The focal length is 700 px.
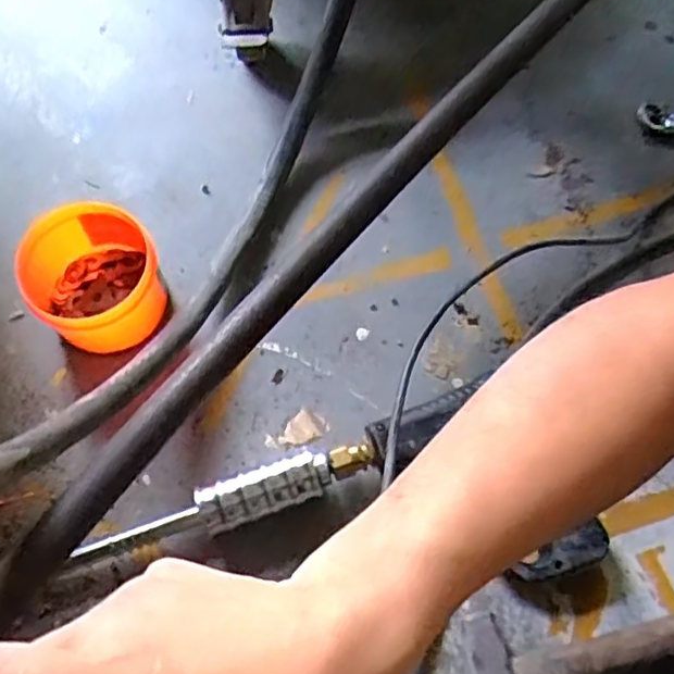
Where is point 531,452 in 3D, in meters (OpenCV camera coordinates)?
(0.074, 0.044, 0.267)

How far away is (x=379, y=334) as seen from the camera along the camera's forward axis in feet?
2.113

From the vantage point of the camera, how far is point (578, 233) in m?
0.673

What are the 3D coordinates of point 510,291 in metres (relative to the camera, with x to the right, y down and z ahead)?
(0.160, -0.042, 0.646)

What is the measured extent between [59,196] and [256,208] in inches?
7.98

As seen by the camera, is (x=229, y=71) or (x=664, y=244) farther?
(x=229, y=71)

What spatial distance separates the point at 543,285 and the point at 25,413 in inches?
18.81

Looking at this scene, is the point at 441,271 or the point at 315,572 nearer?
the point at 315,572

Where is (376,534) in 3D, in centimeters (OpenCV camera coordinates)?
(1.5, 7.3, 25.9)

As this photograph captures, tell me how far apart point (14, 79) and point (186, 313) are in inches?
13.51

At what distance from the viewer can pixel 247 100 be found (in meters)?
0.717

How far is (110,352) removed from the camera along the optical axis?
2.057ft

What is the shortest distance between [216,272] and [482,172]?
280 mm

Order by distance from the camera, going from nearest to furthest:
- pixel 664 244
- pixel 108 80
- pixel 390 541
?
pixel 390 541 < pixel 664 244 < pixel 108 80

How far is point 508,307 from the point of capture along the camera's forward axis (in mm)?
644

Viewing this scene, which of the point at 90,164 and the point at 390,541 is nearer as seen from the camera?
the point at 390,541

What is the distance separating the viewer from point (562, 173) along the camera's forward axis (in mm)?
690

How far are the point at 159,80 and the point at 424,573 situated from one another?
0.629 metres

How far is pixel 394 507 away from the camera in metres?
0.266

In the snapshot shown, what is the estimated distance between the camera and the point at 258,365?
63.1 centimetres

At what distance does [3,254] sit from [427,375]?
1.363 feet

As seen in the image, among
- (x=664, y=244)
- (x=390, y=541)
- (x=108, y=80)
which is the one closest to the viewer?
(x=390, y=541)

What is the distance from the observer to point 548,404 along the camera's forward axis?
27.5 centimetres
